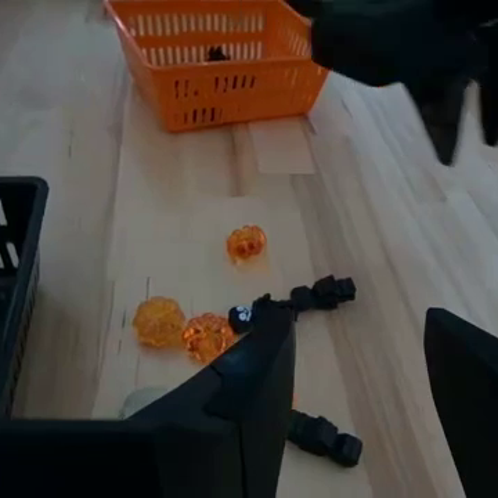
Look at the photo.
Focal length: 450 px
The TCP must translate sideways to align with the orange bin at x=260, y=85, by 0.053 meters left.
The z-distance from the camera to the orange bin is 0.336 meters.
According to the wrist camera, the orange bin sits relative to the claw's center line at 0.054 meters up.
